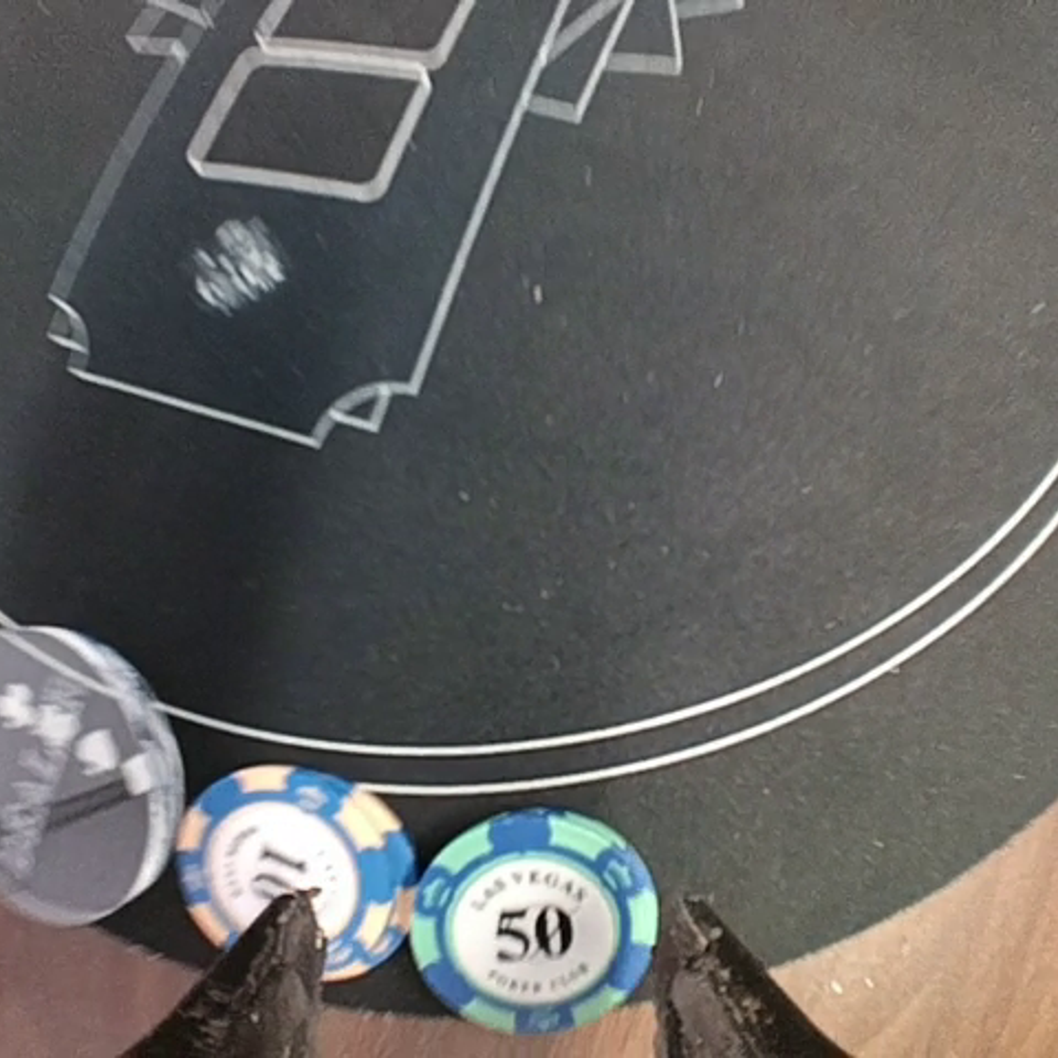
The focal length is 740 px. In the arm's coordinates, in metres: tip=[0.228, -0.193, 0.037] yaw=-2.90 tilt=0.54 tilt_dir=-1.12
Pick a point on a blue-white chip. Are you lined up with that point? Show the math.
Blue-white chip: pixel (270, 832)
Spot straight below the gripper: (499, 893)
Gap right in the picture ≈ -0.039 m
Gap up in the picture ≈ 0.008 m
Picture right, in the arm's axes = (cos(yaw), sin(yaw)) = (cos(-2.90), sin(-2.90)) = (-0.971, -0.239)
Picture up, in the arm's axes = (-sin(yaw), cos(yaw)) = (0.239, -0.971)
Move = gap right · picture right + gap up · picture up = -0.039 · (-0.971, -0.239) + 0.008 · (0.239, -0.971) = (0.040, 0.002) m
Target = tip + move = (0.228, -0.193) + (0.040, 0.002) = (0.268, -0.191) m
Distance to move = √(0.040² + 0.002²) = 0.040 m
Lined up (within 0.02 m)? 0.040 ≥ 0.02, so no
